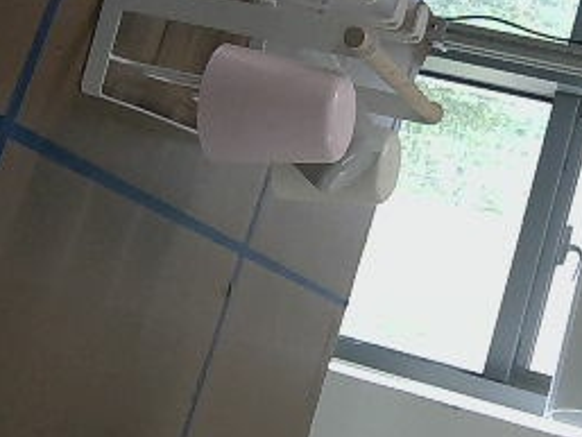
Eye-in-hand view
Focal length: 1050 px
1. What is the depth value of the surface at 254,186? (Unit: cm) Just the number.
98.2
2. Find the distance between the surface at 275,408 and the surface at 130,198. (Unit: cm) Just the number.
48.2
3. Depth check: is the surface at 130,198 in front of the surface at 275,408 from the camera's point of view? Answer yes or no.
yes
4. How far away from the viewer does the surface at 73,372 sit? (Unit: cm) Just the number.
76.7
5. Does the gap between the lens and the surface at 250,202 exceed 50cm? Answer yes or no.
yes
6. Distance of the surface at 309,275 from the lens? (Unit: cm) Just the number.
118.9
